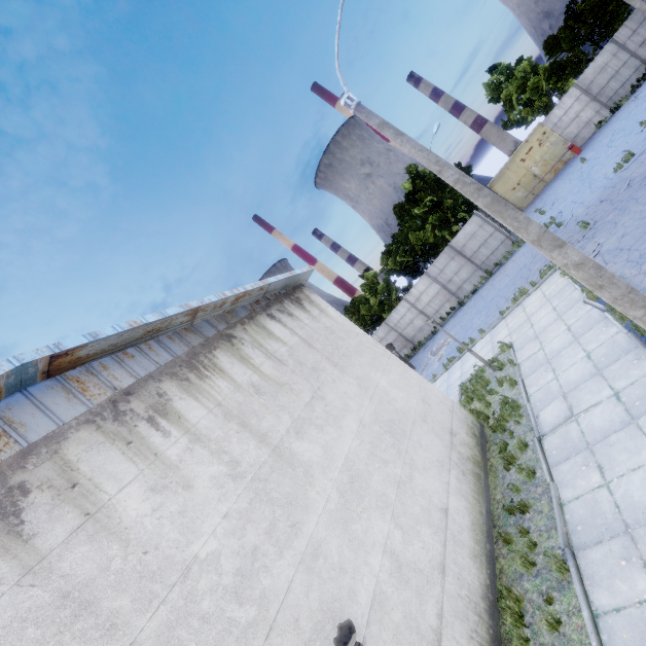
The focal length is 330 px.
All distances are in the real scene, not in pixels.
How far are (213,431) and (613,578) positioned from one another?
684 centimetres

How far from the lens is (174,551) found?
14.5 ft

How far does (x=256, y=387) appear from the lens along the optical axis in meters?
7.25

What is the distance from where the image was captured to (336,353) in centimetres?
978

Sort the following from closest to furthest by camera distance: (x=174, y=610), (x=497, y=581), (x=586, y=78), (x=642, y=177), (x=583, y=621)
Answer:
(x=174, y=610), (x=583, y=621), (x=497, y=581), (x=642, y=177), (x=586, y=78)

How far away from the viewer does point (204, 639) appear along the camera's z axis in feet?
13.0

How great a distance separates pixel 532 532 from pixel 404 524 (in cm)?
273

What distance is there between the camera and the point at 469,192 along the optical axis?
7.20m

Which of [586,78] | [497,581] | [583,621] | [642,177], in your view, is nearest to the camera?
[583,621]

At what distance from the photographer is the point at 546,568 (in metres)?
6.07

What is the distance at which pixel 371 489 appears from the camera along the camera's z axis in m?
6.85

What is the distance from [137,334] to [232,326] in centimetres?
241

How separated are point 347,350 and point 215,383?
4.54 m

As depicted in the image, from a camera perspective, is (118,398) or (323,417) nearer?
(118,398)

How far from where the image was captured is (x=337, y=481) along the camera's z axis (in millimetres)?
6551

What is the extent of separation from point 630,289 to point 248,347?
27.4ft

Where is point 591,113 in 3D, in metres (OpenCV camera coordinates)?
(21.00, -16.33, 25.65)

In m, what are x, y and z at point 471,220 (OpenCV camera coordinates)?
(10.77, -7.39, 23.82)

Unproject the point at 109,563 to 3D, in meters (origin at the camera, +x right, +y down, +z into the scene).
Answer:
(-2.61, 2.94, 4.03)

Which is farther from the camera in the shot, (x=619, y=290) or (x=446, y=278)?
(x=446, y=278)

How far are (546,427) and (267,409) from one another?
23.6 feet

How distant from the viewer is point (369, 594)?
210 inches

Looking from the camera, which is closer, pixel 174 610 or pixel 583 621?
pixel 174 610
